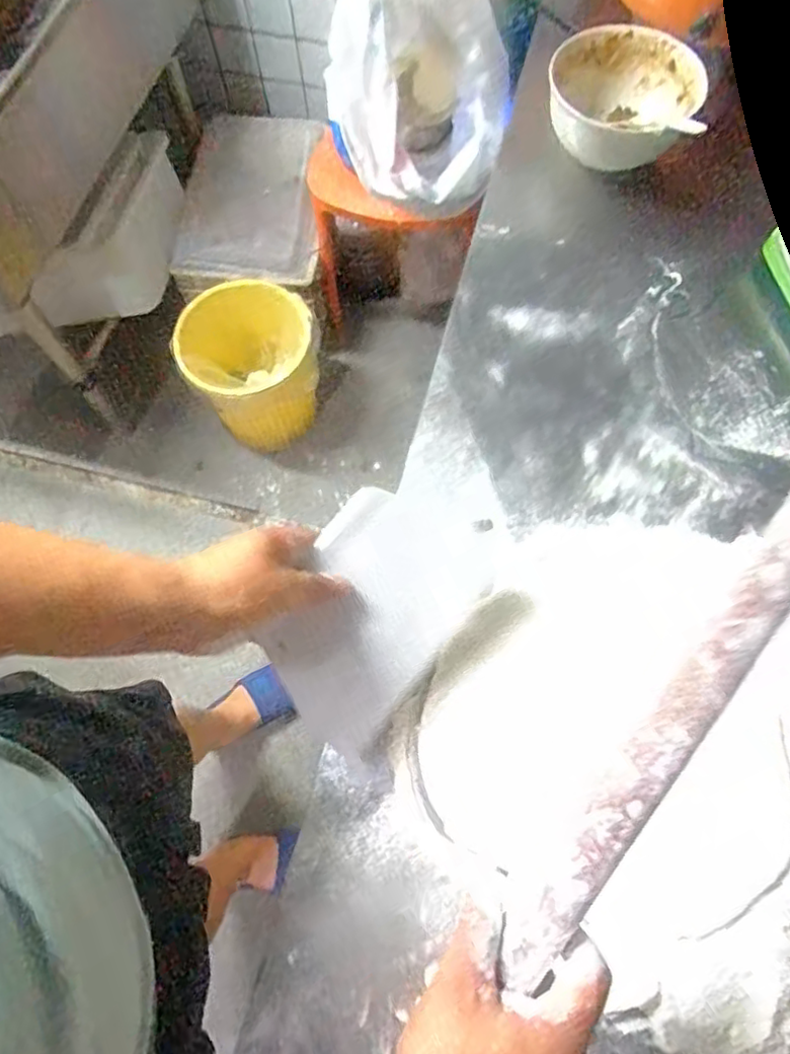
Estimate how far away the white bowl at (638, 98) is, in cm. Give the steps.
Edges: (549, 98), (707, 98)
Actual size: about 17.0 cm
Apparent size = 707 - 549 = 158 px
Focal length: about 630 px
Depth = focal length * actual size / apparent size = 630 * 17.0 / 158 = 67.8 cm
